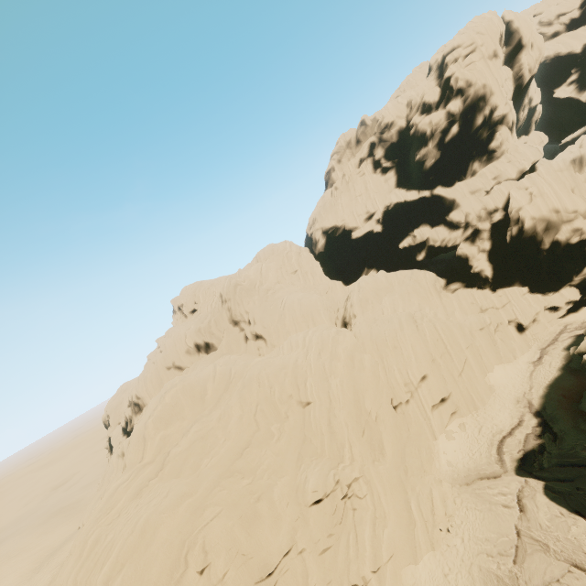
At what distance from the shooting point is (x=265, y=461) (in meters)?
21.5

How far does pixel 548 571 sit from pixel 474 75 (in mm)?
47192

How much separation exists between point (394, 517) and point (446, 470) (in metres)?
6.12

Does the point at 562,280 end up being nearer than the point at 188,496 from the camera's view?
No

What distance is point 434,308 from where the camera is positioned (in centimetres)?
3756

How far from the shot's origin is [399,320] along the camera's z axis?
31.5 m

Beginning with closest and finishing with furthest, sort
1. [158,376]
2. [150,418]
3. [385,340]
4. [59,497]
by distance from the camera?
[150,418], [385,340], [158,376], [59,497]

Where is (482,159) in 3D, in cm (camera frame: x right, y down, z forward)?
(2513, -1762, 3875)

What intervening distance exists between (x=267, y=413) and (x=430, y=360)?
16011 millimetres

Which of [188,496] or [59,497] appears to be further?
[59,497]

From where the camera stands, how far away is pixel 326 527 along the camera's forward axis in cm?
1842

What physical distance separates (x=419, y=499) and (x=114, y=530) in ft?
62.9

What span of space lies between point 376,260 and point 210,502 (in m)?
42.4

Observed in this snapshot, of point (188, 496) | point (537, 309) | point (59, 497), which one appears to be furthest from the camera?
point (59, 497)

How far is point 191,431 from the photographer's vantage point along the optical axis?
74.8ft

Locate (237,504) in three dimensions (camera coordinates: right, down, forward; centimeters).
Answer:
(-336, 1280, 1777)

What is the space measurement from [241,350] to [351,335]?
697 inches

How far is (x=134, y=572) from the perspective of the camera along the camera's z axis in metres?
14.1

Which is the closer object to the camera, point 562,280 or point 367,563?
point 367,563

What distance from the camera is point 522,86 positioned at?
38656 millimetres

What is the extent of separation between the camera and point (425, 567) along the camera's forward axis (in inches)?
689

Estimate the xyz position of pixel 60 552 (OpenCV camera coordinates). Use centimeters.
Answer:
(-2827, 3162, 3569)

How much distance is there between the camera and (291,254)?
55.0 metres
